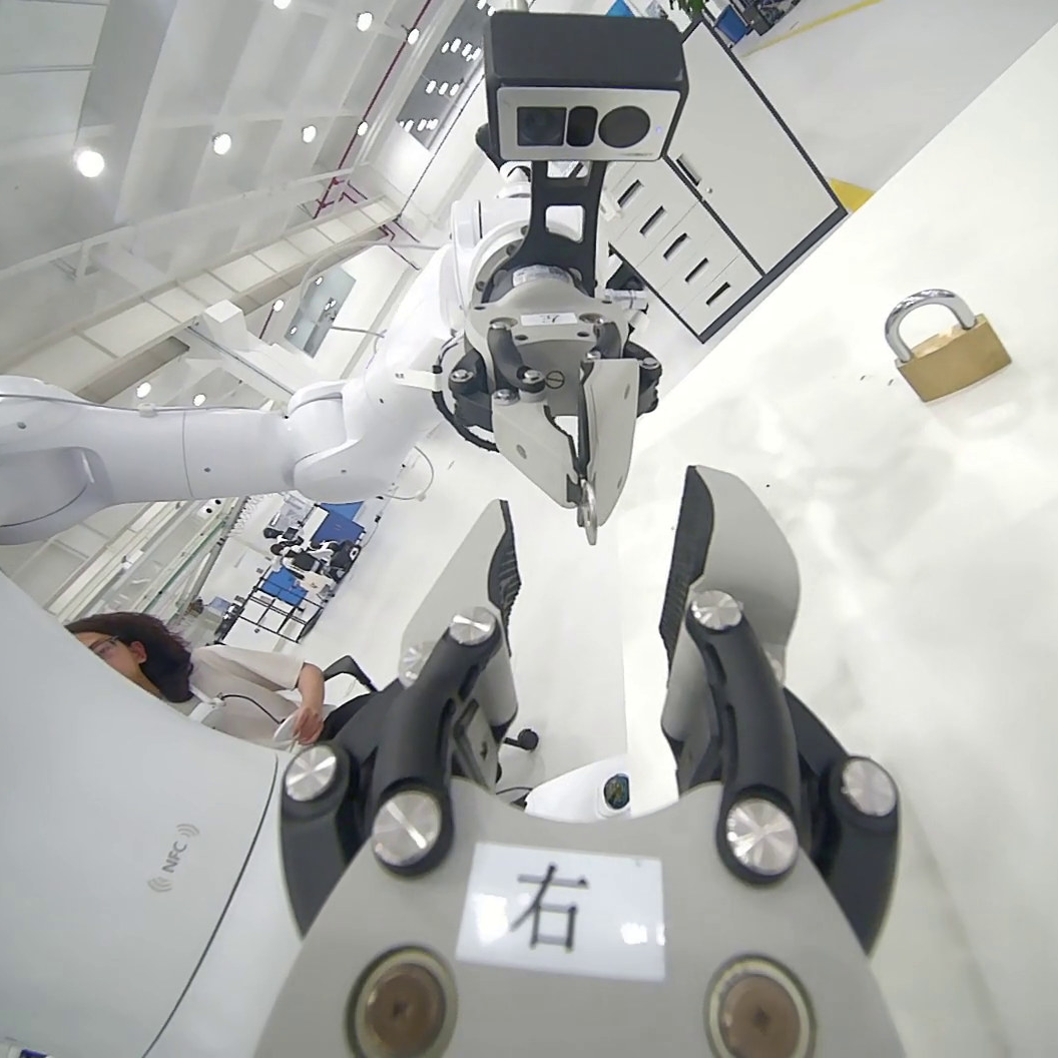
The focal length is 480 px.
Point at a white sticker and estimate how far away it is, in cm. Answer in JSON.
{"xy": [540, 909], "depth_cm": 5.0}
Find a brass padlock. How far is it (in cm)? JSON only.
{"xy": [949, 362], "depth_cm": 24.1}
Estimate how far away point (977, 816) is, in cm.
15.5
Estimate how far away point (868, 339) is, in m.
0.33
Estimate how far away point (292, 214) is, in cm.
498.1
